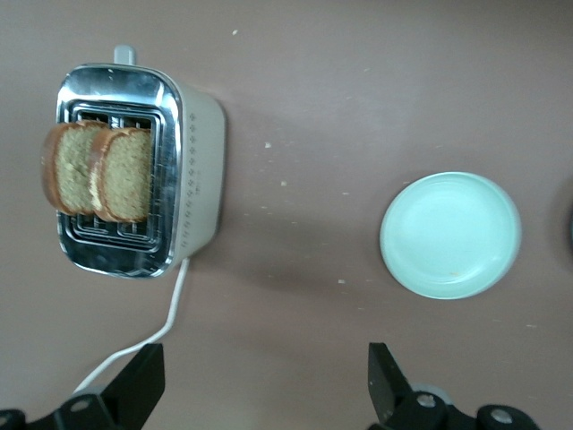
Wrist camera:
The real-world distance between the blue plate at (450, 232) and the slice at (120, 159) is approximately 47.3 cm.
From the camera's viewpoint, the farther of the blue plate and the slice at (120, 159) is the blue plate.
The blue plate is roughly 20.5 cm across.
